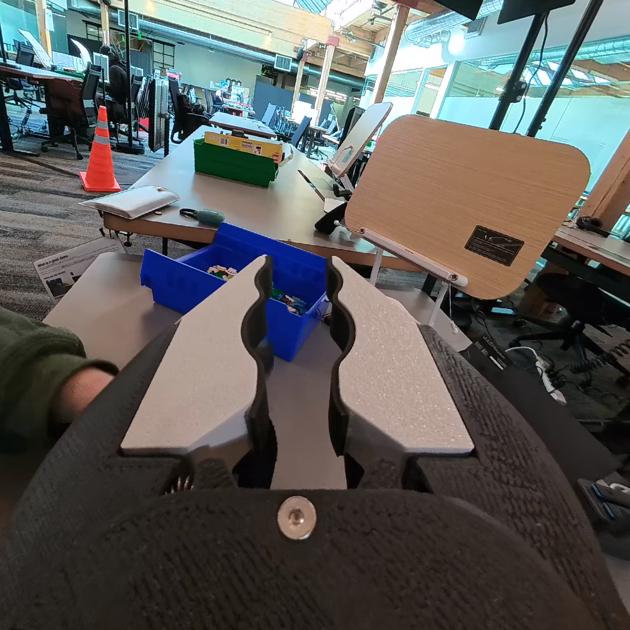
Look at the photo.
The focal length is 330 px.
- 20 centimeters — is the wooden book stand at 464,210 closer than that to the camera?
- no
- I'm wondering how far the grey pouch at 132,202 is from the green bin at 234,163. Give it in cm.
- 53.5 centimeters
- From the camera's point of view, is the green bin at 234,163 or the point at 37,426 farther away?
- the green bin at 234,163
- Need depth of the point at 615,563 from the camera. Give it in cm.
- 38.2 centimeters
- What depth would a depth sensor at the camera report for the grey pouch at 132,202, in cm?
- 65.6 centimeters
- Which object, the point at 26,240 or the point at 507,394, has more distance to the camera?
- the point at 26,240
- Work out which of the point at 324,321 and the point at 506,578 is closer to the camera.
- the point at 506,578
